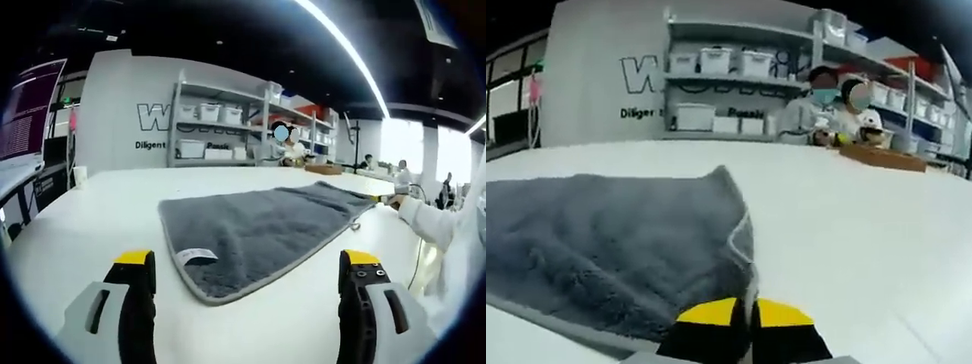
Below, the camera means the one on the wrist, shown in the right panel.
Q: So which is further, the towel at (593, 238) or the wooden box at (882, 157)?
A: The wooden box
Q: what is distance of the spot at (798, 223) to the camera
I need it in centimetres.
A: 25.7 centimetres
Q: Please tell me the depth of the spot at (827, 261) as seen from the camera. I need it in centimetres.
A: 18.2 centimetres
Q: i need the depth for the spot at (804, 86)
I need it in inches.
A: 82.8 inches
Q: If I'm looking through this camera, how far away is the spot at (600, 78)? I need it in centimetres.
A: 230.9 centimetres
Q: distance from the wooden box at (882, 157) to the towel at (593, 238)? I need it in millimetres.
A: 864 millimetres
